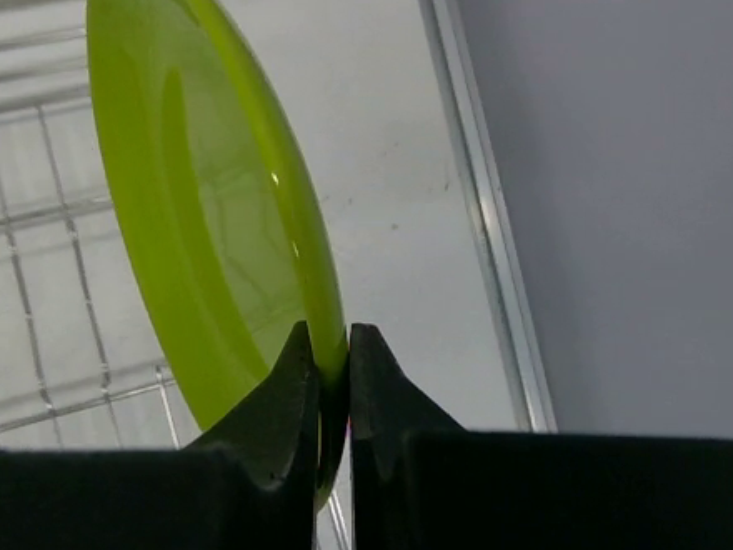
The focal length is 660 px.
Relative to the camera, the spot at (x=453, y=22) is deeper than the lime green plate at (x=217, y=180) by 0.256 metres.
The direct distance between the spot at (x=302, y=260) and the lime green plate at (x=217, y=180) works out to 0.092 metres.
Measured from the camera, the spot at (x=633, y=304) is 0.372 metres away.
The z-distance from the camera to the spot at (x=572, y=172) is 0.398 metres.
The range from the camera to the spot at (x=80, y=377) is 0.372 metres.
